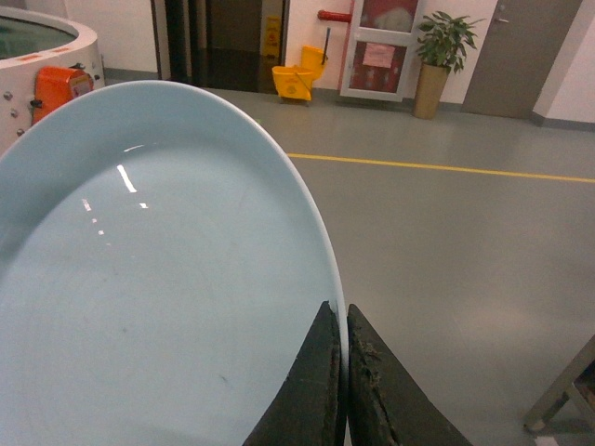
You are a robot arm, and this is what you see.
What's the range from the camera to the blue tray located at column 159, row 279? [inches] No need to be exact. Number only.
5
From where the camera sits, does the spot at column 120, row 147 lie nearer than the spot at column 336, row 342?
no
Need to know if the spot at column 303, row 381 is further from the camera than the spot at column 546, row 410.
no
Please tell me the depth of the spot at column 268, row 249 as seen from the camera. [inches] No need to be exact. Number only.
5
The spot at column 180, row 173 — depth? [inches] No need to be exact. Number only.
5
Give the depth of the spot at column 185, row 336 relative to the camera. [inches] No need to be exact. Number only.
5
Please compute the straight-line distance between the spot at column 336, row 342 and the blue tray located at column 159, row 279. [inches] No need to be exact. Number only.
3
